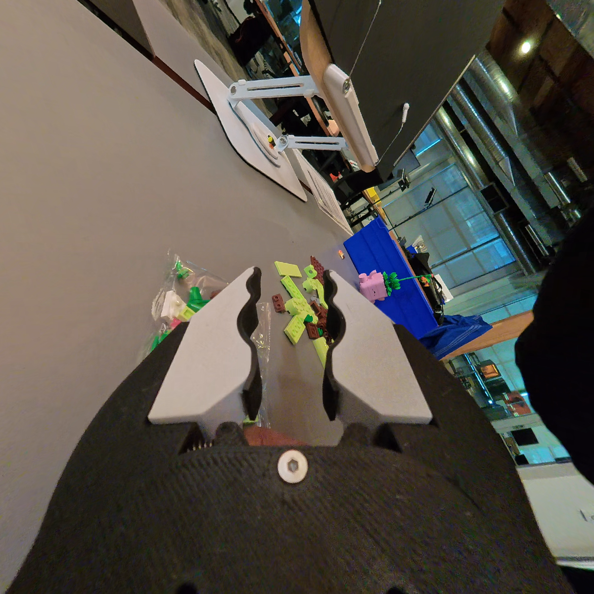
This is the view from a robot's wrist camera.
farther of the spot at pixel 278,228 and the spot at pixel 290,297: the spot at pixel 278,228
the spot at pixel 387,152 vs the spot at pixel 190,372 nearer: the spot at pixel 190,372
sensor-to-spot at pixel 158,184 distance: 173 mm
